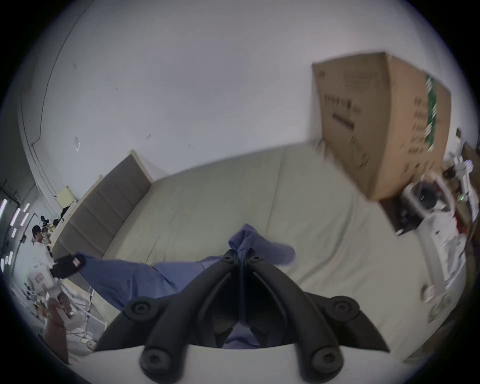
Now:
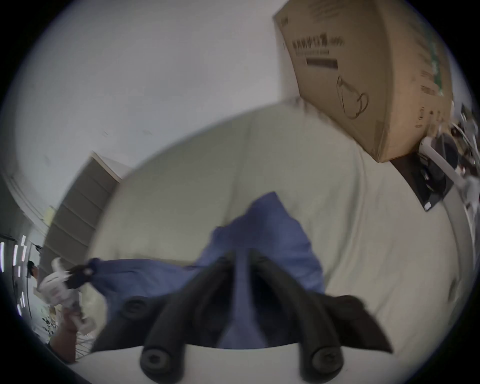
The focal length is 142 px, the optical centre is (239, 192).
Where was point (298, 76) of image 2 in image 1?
[323, 125]
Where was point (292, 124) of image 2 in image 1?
[315, 165]
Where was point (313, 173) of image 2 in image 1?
[325, 200]
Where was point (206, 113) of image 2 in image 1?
[248, 143]
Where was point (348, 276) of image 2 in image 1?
[340, 256]
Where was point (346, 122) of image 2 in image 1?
[351, 168]
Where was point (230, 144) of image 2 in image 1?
[271, 174]
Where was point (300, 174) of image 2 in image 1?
[317, 200]
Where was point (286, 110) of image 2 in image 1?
[311, 152]
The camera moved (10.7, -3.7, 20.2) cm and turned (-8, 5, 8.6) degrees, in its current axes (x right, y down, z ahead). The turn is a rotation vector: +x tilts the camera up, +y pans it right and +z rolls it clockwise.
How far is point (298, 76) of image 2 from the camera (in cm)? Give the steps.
Match in image 1: (323, 125)
Lens distortion: too large to triangulate
Depth by eye ≈ 49.7 cm
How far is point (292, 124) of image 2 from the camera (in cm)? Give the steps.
Match in image 1: (315, 165)
Lens distortion: too large to triangulate
Depth by eye ≈ 43.1 cm
